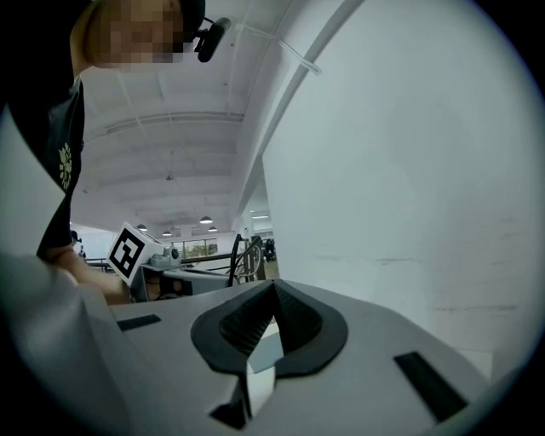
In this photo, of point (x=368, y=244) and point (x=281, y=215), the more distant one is point (x=281, y=215).
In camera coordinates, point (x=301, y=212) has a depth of 80.0 cm.
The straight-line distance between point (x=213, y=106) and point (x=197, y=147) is 139.1 cm.
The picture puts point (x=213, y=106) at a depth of 166.9 cm.
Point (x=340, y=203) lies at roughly 51.9 cm from the camera.
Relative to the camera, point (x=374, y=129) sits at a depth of 32.7 cm.
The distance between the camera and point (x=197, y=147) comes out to 273.3 cm.
